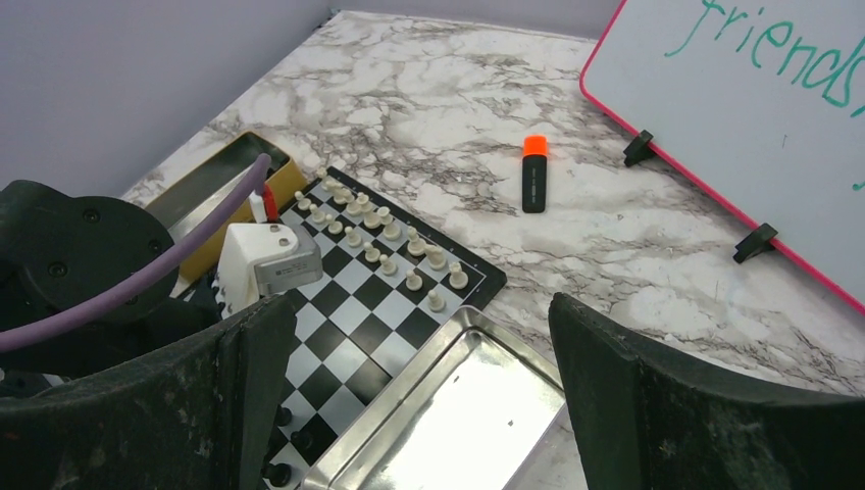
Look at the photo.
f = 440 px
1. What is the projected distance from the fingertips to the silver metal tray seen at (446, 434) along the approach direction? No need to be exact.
Approximately 3 centimetres
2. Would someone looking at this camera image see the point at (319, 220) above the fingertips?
Yes
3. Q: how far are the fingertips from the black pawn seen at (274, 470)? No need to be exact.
Approximately 29 centimetres
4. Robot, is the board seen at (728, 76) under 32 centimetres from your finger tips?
No
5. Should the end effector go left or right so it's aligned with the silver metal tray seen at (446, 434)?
Right
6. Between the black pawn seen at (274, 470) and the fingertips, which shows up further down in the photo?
The black pawn seen at (274, 470)
